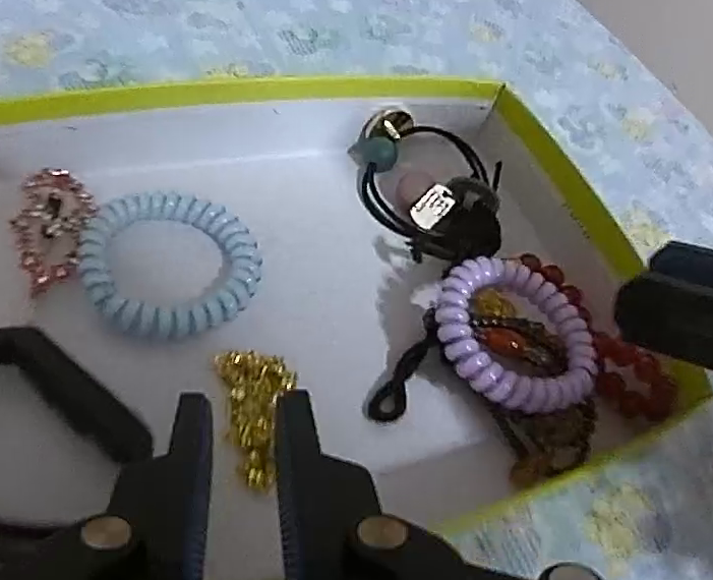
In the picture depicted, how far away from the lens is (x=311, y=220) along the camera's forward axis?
212 millimetres

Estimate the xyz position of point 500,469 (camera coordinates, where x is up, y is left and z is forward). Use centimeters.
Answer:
(-5.2, -4.3, 17.5)

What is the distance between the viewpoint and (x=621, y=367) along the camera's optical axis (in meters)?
0.190

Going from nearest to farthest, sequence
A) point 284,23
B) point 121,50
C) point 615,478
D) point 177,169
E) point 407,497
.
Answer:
point 407,497, point 615,478, point 177,169, point 121,50, point 284,23

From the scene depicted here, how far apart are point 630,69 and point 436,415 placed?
31.0 cm

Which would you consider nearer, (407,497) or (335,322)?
(407,497)

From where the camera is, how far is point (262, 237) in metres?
0.202

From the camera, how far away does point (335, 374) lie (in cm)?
17.9

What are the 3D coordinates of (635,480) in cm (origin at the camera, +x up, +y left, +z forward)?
(-6.3, -9.4, 18.6)

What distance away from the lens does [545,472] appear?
176 mm

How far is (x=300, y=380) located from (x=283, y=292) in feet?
0.100

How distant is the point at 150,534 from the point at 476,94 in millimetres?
213

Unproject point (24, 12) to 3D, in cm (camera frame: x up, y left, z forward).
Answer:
(13.5, 15.6, 24.9)

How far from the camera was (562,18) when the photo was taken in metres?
0.392

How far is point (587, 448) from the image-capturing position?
181mm

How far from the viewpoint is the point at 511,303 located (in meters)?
0.194

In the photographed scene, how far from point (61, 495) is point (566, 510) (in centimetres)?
14.1

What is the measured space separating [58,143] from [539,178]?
0.177m

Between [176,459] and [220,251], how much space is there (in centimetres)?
10.6

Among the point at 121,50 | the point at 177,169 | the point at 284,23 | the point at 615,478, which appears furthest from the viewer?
the point at 284,23

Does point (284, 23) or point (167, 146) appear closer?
point (167, 146)

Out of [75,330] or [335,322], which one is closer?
[75,330]

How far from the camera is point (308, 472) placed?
0.095 m
